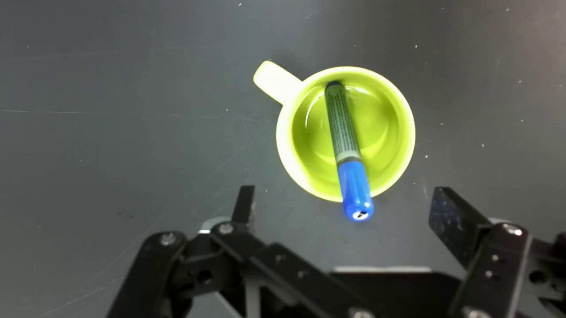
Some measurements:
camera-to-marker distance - 234 mm.
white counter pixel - Not in this picture.
